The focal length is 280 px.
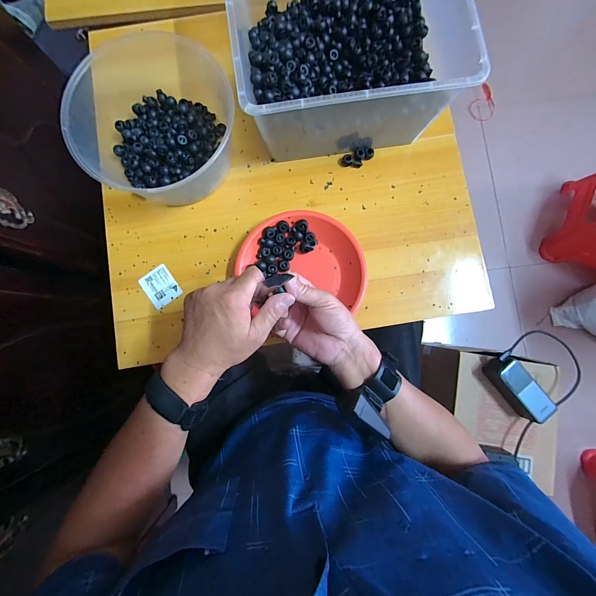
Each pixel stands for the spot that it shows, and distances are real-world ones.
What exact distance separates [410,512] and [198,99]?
623mm

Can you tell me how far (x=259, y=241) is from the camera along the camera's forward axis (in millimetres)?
442

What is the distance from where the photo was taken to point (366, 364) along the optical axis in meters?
0.339

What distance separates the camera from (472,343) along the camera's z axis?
0.903m

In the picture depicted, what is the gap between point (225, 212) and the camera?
18.41 inches

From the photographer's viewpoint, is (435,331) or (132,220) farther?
(435,331)

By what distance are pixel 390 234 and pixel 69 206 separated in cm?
59.0

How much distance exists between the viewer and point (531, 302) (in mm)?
900

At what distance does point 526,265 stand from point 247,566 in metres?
1.070

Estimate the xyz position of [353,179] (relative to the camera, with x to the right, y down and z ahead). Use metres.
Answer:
(0.092, -0.196, 0.470)

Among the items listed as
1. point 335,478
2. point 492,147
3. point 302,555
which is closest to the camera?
point 302,555

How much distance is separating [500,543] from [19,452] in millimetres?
621

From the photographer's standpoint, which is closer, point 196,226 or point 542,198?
point 196,226

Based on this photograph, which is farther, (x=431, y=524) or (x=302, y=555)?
(x=431, y=524)

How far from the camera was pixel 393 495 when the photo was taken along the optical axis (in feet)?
0.864

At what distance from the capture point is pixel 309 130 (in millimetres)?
410

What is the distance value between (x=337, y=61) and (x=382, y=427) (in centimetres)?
54.0

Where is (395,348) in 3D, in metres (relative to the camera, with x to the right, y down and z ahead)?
(0.161, 0.083, 0.465)

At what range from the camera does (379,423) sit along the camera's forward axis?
32.0 centimetres

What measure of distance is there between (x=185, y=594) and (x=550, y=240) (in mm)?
1252

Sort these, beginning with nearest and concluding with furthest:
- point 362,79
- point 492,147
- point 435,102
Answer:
point 435,102 → point 362,79 → point 492,147

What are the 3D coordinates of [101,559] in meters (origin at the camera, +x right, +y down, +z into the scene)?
(-0.181, 0.241, 0.261)

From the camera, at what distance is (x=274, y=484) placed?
28.6cm
